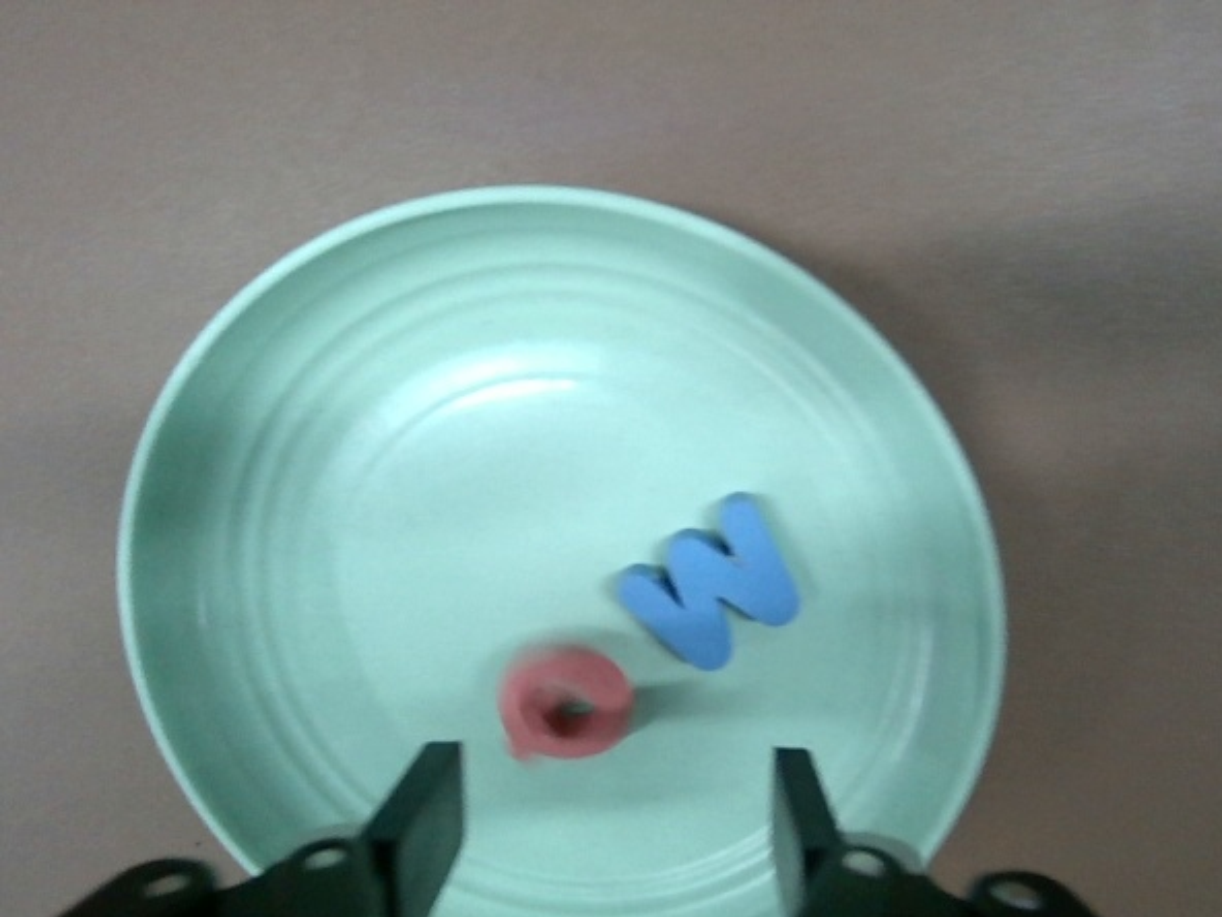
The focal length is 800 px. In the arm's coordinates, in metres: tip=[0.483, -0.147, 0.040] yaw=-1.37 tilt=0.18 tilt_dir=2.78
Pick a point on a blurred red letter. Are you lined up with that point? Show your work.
Blurred red letter: pixel (568, 707)
Going straight down, the gripper lands at: (642, 708)
Error right in the picture ≈ -0.018 m
Error up in the picture ≈ 0.002 m
Picture right, in the arm's axes = (cos(yaw), sin(yaw)) = (cos(-1.37), sin(-1.37)) = (0.199, -0.980)
Picture up, in the arm's axes = (-sin(yaw), cos(yaw)) = (0.980, 0.199)
Move = error right × picture right + error up × picture up = -0.018 × (0.199, -0.980) + 0.002 × (0.980, 0.199) = (-0.002, 0.018) m
New position = tip + move = (0.483, -0.147) + (-0.002, 0.018) = (0.481, -0.129) m
Distance to move = √((-0.002)² + 0.018²) = 0.018 m
Lined up (within 0.02 m)? 0.018 < 0.02, so yes
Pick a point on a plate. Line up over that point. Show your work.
Plate: pixel (310, 455)
Going straight down, the gripper lands at: (642, 708)
Error right in the picture ≈ -0.080 m
Error up in the picture ≈ 0.066 m
Picture right, in the arm's axes = (cos(yaw), sin(yaw)) = (cos(-1.37), sin(-1.37)) = (0.199, -0.980)
Picture up, in the arm's axes = (-sin(yaw), cos(yaw)) = (0.980, 0.199)
Move = error right × picture right + error up × picture up = -0.080 × (0.199, -0.980) + 0.066 × (0.980, 0.199) = (0.049, 0.092) m
New position = tip + move = (0.483, -0.147) + (0.049, 0.092) = (0.532, -0.055) m
Distance to move = √(0.049² + 0.092²) = 0.104 m
Already lined up (within 0.02 m)? 0.104 ≥ 0.02, so no
